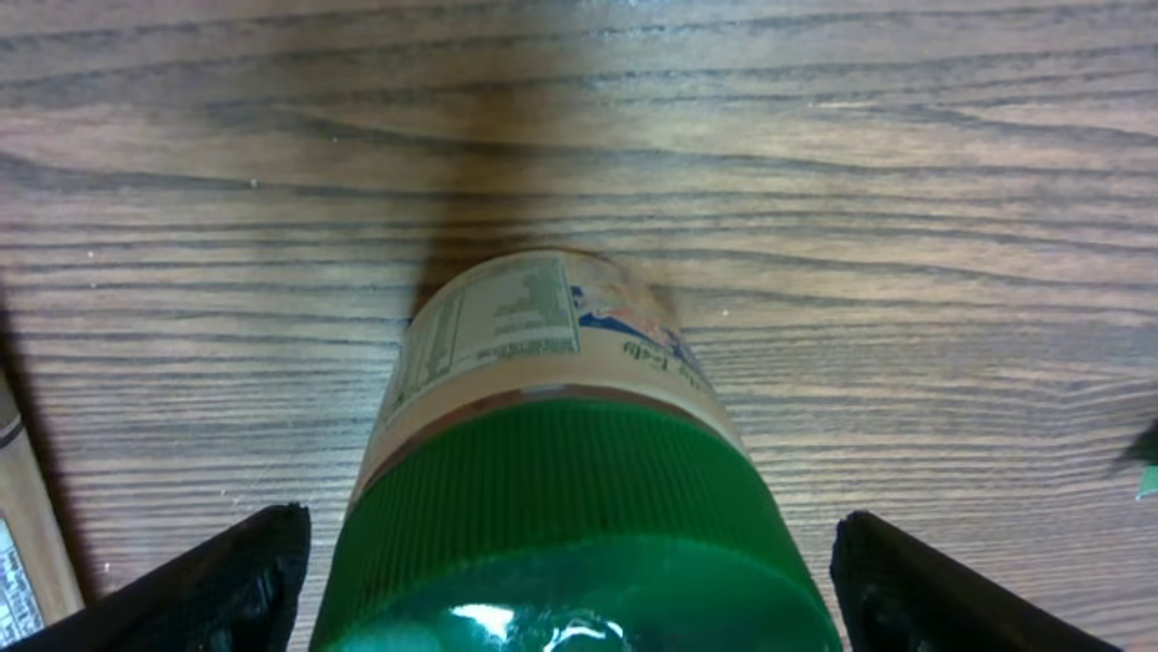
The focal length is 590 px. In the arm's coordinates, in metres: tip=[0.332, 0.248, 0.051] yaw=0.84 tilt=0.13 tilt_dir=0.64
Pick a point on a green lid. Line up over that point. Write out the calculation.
Green lid: at (570, 546)
Going straight down, the gripper lands at: (544, 366)
Error right in the image ≈ -0.004 m
Error up in the image ≈ 0.024 m (as if seen from straight overhead; perspective puts the point's pixel below the landing spot)
Image right, in the arm's axes = (cos(yaw), sin(yaw)) = (cos(0.84), sin(0.84)) = (0.667, 0.745)
Image up, in the arm's axes = (-sin(yaw), cos(yaw)) = (-0.745, 0.667)
Move = error right · image right + error up · image up = -0.004 · (0.667, 0.745) + 0.024 · (-0.745, 0.667) = (-0.021, 0.013) m
Goal = tip + move = (0.332, 0.248) + (-0.021, 0.013) = (0.311, 0.261) m
Distance to move = √((-0.021)² + 0.013²) = 0.025 m
Lined up already (within 0.02 m)? 0.025 ≥ 0.02, so no
